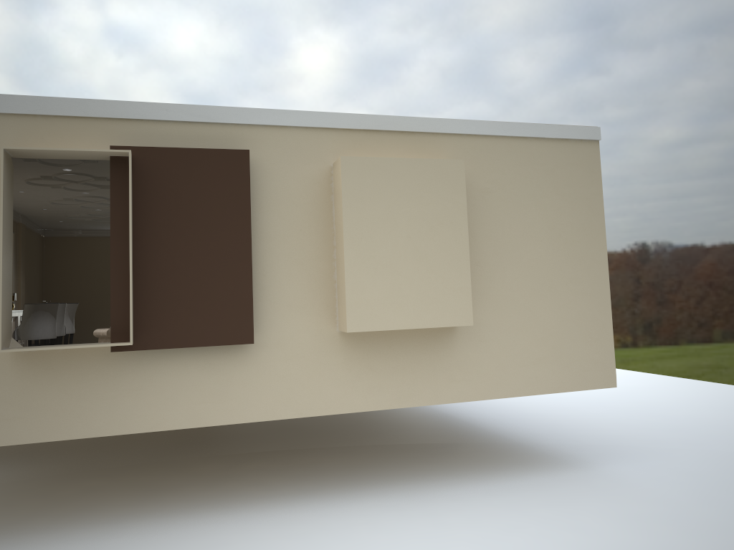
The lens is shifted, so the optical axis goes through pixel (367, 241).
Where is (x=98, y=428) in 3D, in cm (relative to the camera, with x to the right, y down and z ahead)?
(-190, 133, 448)

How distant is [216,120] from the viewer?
492cm

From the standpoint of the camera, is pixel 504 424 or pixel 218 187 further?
pixel 504 424

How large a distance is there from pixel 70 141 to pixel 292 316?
81.8 inches

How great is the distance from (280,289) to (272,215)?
58cm

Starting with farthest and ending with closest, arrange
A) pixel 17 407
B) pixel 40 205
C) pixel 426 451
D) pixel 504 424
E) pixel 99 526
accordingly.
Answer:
pixel 40 205 → pixel 504 424 → pixel 426 451 → pixel 99 526 → pixel 17 407

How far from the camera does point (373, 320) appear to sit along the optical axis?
191 inches

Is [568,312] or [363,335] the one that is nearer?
[363,335]

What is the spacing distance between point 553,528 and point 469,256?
7.19ft

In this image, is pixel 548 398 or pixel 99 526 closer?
pixel 99 526

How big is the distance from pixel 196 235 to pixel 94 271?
8738 millimetres

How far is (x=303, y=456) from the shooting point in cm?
660

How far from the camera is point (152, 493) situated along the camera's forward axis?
218 inches

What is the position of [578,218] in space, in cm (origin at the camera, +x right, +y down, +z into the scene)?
(194, -20, 582)

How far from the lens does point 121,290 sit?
449 cm

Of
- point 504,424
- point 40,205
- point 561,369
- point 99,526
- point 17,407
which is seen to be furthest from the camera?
point 40,205

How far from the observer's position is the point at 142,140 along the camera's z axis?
15.6 feet

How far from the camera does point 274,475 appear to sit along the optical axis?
19.5ft

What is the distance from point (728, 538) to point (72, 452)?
21.2 ft

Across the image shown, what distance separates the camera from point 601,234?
5.88 m

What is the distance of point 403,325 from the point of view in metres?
4.93

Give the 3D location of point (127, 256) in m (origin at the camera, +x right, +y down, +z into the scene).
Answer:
(-1.71, 0.11, 4.53)

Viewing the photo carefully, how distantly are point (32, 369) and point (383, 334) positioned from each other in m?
2.57
